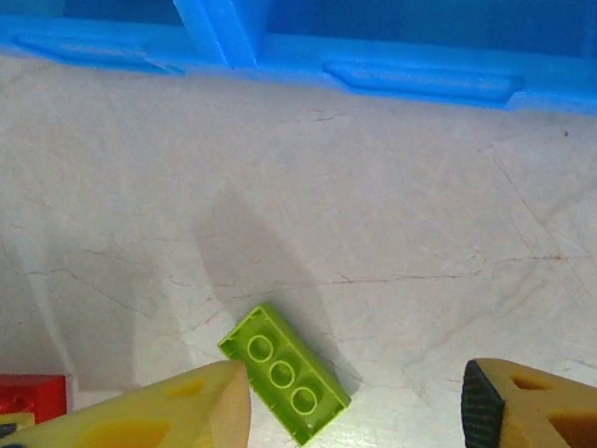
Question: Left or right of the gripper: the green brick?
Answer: left

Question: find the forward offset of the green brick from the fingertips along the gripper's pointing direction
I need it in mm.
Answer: 120

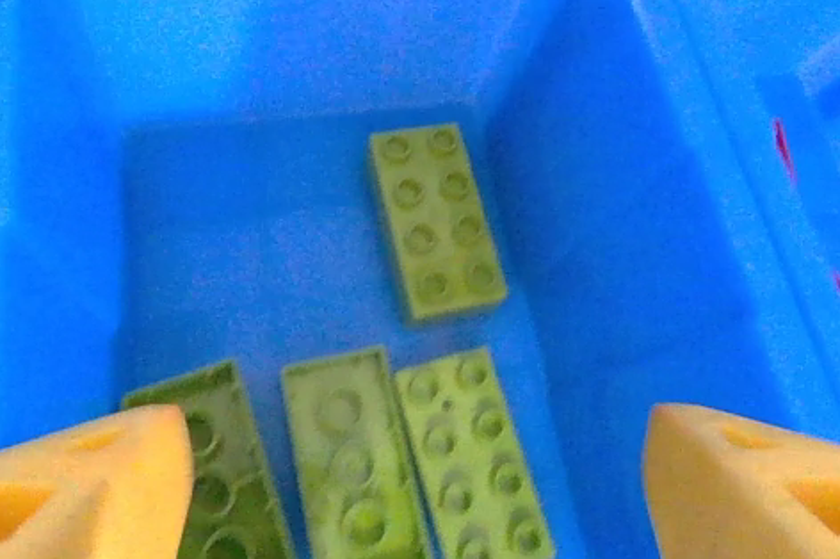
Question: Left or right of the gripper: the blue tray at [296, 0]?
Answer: left

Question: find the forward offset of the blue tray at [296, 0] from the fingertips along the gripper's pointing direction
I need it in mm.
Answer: 131

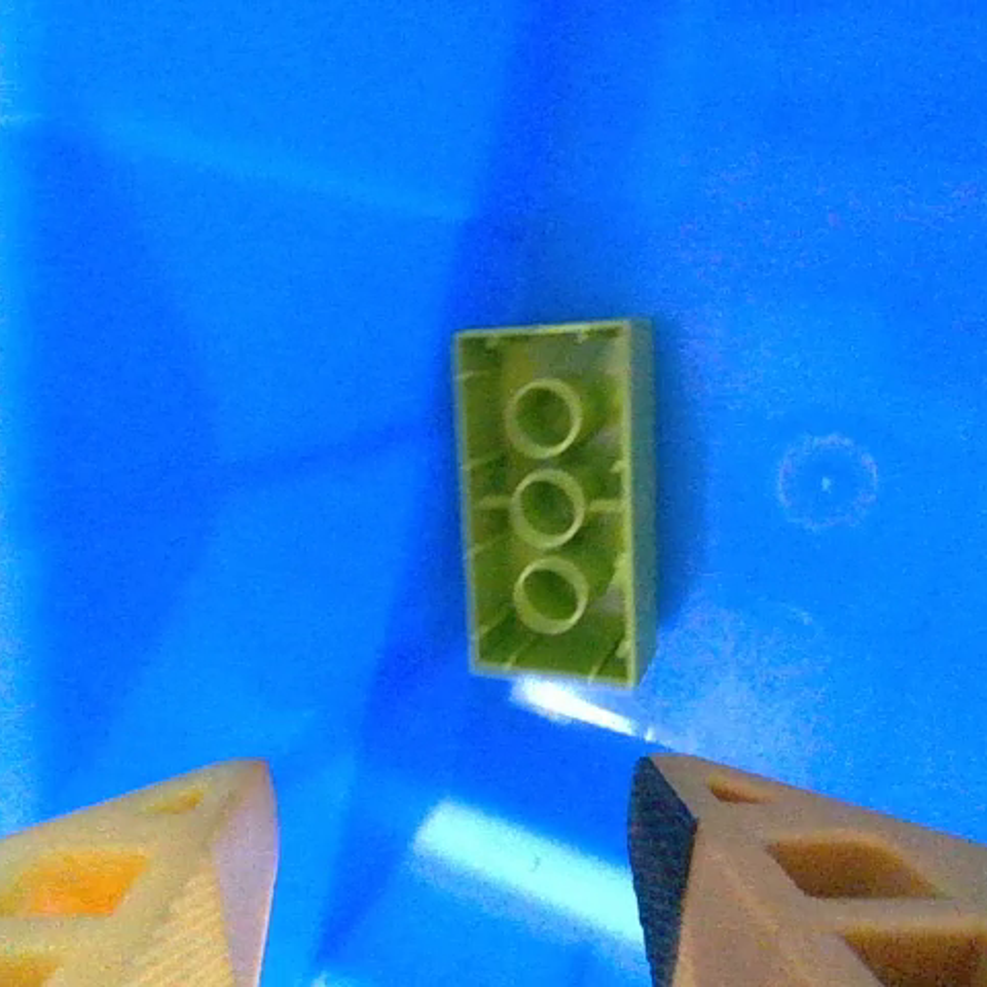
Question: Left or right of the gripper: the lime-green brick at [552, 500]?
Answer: right

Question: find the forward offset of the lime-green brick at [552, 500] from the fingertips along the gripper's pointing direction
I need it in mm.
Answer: 64

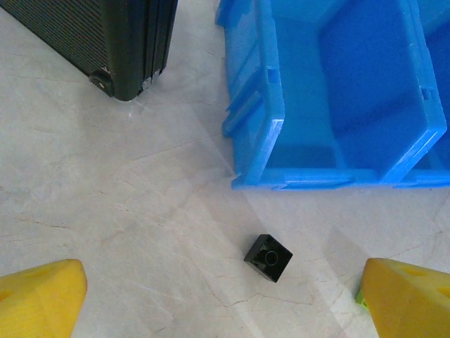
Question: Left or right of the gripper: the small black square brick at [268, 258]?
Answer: right

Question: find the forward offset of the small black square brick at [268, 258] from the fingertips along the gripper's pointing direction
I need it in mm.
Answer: 125

